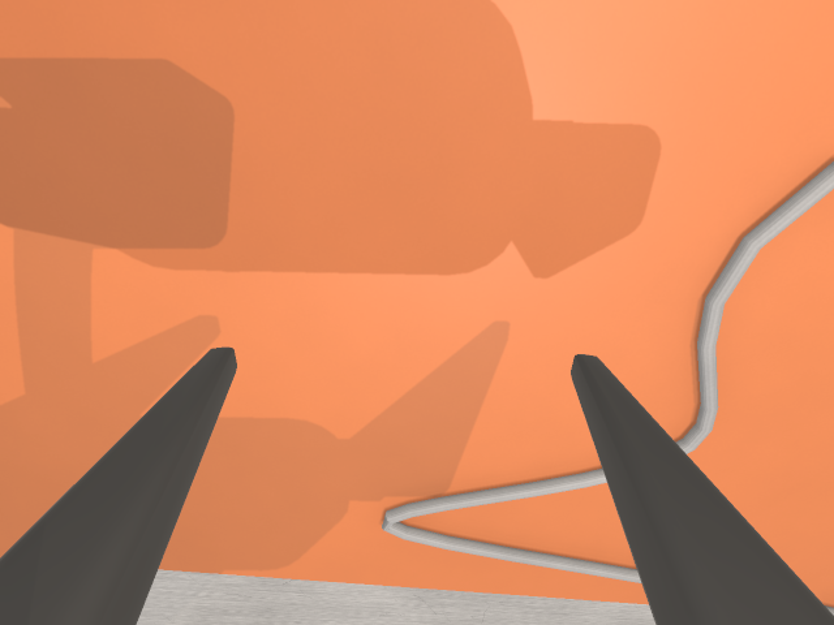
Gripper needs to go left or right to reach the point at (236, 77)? left
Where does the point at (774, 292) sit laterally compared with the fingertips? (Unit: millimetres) right by 107 millimeters
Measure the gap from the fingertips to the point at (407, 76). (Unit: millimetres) roughly 66 millimeters
